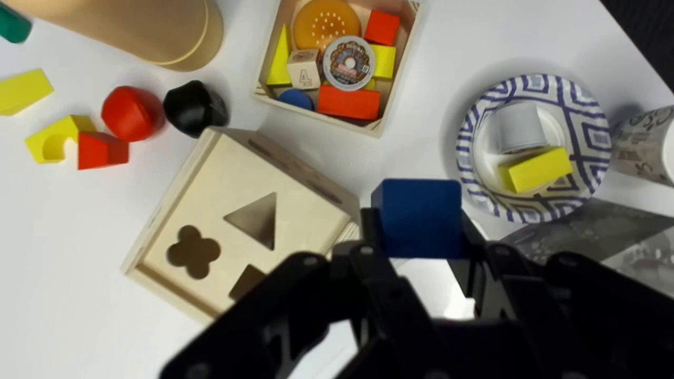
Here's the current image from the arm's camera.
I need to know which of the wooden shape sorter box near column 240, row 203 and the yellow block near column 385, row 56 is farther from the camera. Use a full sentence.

From the camera's viewpoint, the farther of the wooden shape sorter box near column 240, row 203 and the yellow block near column 385, row 56 is the yellow block.

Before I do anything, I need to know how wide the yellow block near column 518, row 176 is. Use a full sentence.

In reality, the yellow block near column 518, row 176 is 3.0 centimetres wide.

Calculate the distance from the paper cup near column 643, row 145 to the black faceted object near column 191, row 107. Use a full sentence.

distance from the paper cup near column 643, row 145 to the black faceted object near column 191, row 107 is roughly 42.0 centimetres

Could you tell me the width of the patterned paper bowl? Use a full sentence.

The real-world width of the patterned paper bowl is close to 15.2 centimetres.

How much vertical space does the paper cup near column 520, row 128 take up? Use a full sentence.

The paper cup near column 520, row 128 rises 4.7 centimetres from the table.

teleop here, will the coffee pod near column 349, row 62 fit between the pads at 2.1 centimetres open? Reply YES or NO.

NO

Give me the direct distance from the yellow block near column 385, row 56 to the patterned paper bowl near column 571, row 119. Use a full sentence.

The yellow block near column 385, row 56 and the patterned paper bowl near column 571, row 119 sit about 20.3 centimetres from each other.

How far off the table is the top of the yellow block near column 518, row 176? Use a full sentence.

Measured up from the table, the highest point of the yellow block near column 518, row 176 is at 3.3 centimetres.

